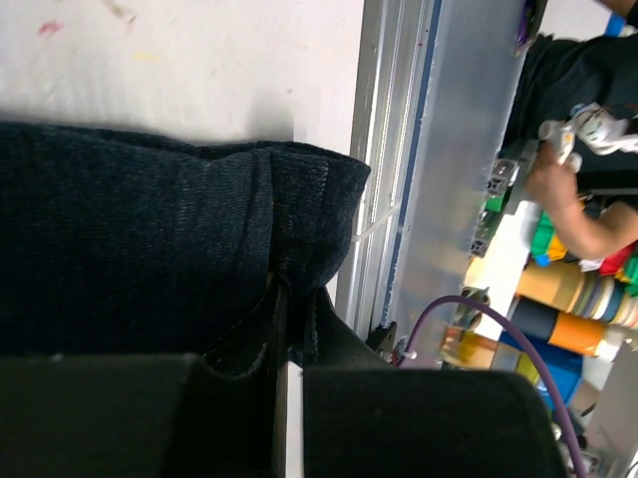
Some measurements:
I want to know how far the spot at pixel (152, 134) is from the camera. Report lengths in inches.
3.6in or so.
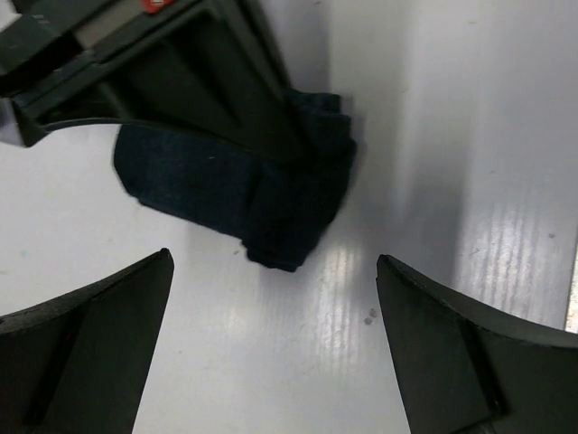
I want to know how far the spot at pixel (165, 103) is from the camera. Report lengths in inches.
6.1in or so.
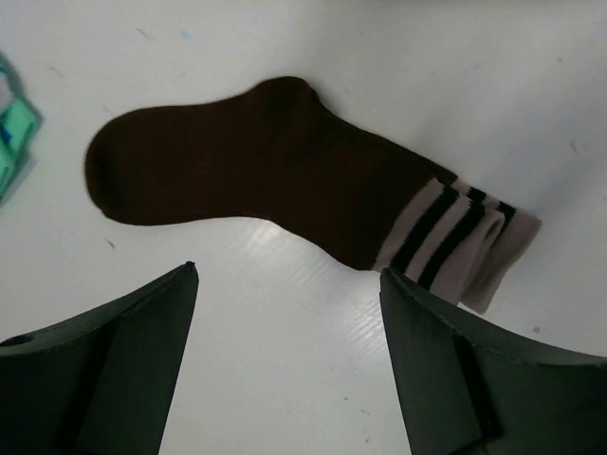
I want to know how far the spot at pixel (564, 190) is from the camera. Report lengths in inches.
8.5in or so.
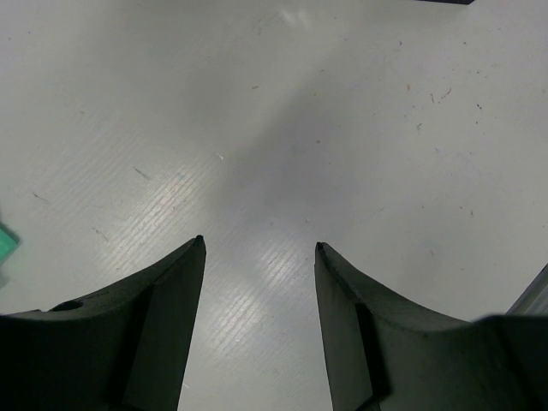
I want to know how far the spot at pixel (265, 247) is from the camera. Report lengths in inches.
12.4in or so.
